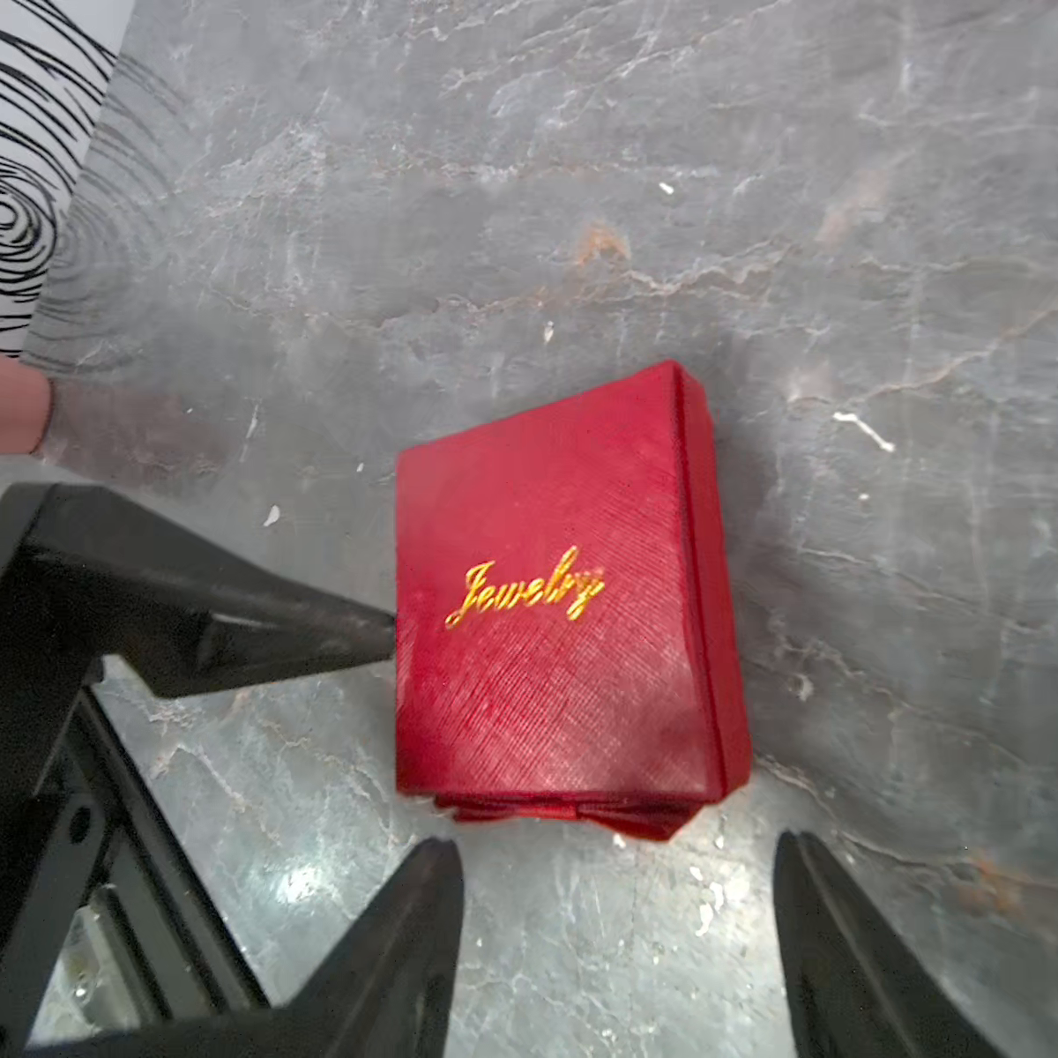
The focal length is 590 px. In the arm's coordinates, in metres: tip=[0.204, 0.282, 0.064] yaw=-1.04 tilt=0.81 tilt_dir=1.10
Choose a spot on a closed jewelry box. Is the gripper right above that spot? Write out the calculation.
Closed jewelry box: at (556, 605)
Going straight down, the gripper lands at: (679, 827)
Gap right in the image ≈ -0.026 m
Gap up in the image ≈ 0.041 m
Image right, in the arm's axes = (cos(yaw), sin(yaw)) = (cos(-1.04), sin(-1.04)) = (0.506, -0.862)
Image up, in the arm's axes = (-sin(yaw), cos(yaw)) = (0.862, 0.506)
Move = gap right × image right + gap up × image up = -0.026 × (0.506, -0.862) + 0.041 × (0.862, 0.506) = (0.022, 0.043) m
Target = tip + move = (0.204, 0.282) + (0.022, 0.043) = (0.226, 0.325) m
Length of the move = √(0.022² + 0.043²) = 0.048 m
Lined up (within 0.02 m)? 0.048 ≥ 0.02, so no
